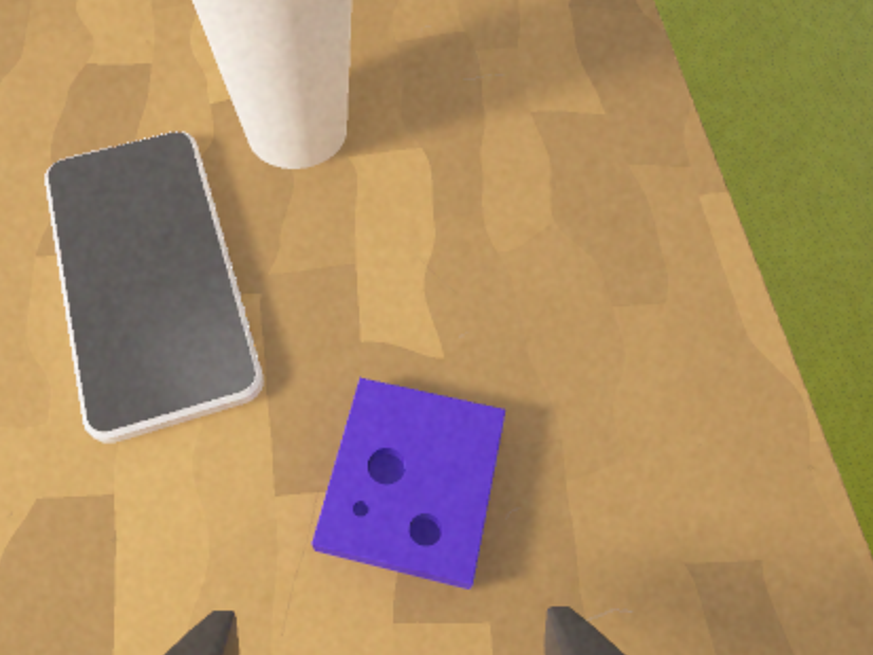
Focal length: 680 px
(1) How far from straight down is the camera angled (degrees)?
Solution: Around 30 degrees
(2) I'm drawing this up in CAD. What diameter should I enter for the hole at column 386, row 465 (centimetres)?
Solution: Around 1.4 cm
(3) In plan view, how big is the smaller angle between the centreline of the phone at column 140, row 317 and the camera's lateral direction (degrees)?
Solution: Around 70 degrees
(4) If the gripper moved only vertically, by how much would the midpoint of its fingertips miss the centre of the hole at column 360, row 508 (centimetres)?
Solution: Around 4.6 cm
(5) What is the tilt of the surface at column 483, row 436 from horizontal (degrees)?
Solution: Around 0 degrees
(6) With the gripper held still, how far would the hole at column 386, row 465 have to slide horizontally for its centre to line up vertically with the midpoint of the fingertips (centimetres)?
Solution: Around 6.1 cm
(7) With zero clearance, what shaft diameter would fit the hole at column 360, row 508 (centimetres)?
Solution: Around 0.6 cm
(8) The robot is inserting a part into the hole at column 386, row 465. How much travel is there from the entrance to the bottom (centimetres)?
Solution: Around 0.7 cm
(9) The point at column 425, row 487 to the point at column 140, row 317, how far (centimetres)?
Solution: Around 13.4 cm
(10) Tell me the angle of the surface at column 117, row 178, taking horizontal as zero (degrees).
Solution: Around 0 degrees
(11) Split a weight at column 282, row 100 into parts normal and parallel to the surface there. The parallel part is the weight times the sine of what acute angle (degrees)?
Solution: Around 84 degrees
